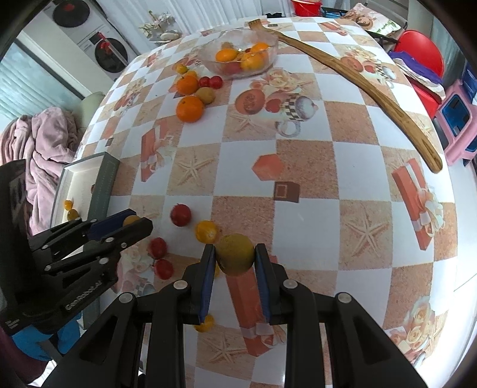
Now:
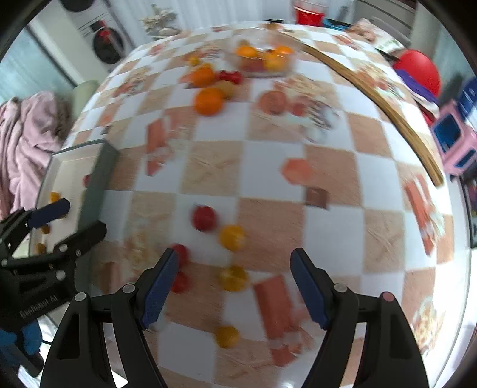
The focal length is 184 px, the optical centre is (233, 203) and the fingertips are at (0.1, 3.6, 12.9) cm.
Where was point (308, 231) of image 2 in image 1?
[277, 224]
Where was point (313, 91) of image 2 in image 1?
[290, 84]
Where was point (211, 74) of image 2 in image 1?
[194, 82]
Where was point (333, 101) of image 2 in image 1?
[311, 92]
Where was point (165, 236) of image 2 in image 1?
[155, 232]
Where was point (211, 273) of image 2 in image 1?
[188, 264]
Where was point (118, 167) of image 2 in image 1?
[119, 175]
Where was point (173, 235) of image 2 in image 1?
[160, 231]
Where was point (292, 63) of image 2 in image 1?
[269, 59]
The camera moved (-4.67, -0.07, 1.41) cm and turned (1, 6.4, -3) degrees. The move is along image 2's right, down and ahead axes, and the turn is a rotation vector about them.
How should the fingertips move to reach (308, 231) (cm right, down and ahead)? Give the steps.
Match in image 1: (277, 224)
Lens distortion: too large to triangulate
Estimated depth ≈ 15.5 cm
Right of the camera ≈ 6.8 cm
Down from the camera ≈ 2.5 cm
Offset = (right, down, depth) − fingertips = (6.8, 2.5, 15.5) − (0.1, 3.6, 12.9) = (6.7, -1.1, 2.6) cm
Between the fingers? no
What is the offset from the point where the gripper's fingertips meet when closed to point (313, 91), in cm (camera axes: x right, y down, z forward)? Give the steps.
Match in image 1: (290, 84)
Lens distortion: too large to triangulate
Estimated depth ≈ 20.6 cm
Right of the camera ≈ 11.2 cm
Down from the camera ≈ -15.9 cm
Offset = (right, down, depth) − fingertips = (11.2, -15.9, 20.6) − (0.1, 3.6, 12.9) = (11.1, -19.5, 7.7) cm
Between the fingers? no
